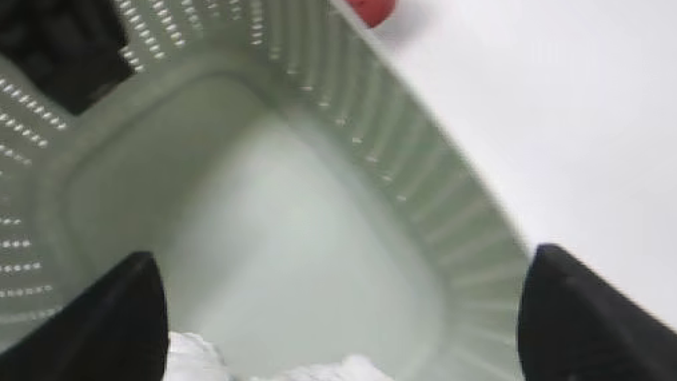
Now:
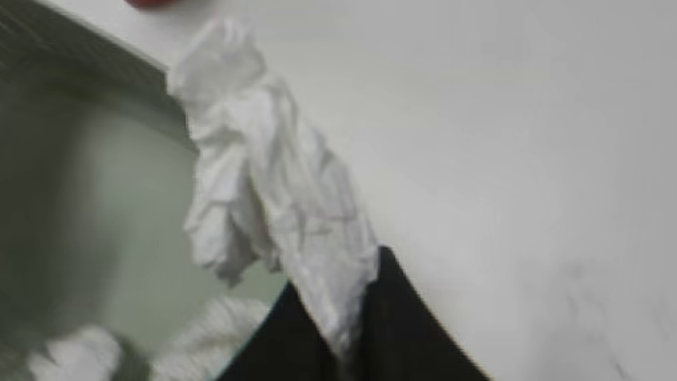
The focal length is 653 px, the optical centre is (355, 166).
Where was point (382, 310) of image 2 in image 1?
on the gripper
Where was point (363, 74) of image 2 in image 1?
[471, 134]
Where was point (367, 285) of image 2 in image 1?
on the gripper
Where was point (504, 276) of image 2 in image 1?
out of view
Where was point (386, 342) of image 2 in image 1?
on the gripper
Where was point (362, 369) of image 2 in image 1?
on the gripper
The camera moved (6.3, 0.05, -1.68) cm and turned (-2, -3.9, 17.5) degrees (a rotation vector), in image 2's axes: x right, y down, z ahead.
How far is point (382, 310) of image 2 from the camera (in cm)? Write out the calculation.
Match in image 1: it moves with the camera, so can't triangulate
Depth by eye ≈ 9.4 cm
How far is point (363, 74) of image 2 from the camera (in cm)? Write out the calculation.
Match in image 1: (471, 134)
Lens distortion: small
Without the rotation = (471, 134) rotated by (2, 3.9, -17.5) degrees = (498, 70)
Shift in x = 498 − 363 = 135 px
Pixels from centre = 498 − 355 = 143 px
Depth = (focal length × move right − pixels from centre × move ahead) ÷ shift = (653 × 6.3 − 143 × (-1.68)) ÷ 135 = (4113.9 − (-240.24)) ÷ 135 = 4354.14 ÷ 135 = 32.3 cm
